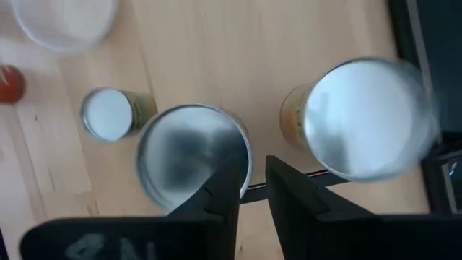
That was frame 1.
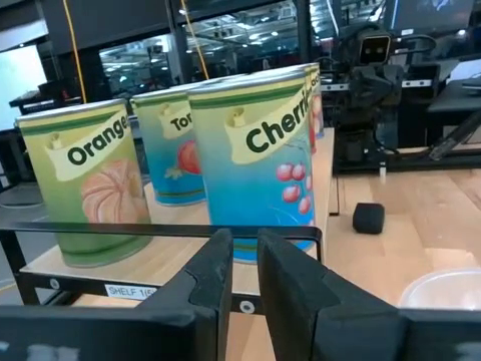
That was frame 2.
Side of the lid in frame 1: right.
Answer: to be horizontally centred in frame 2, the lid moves right.
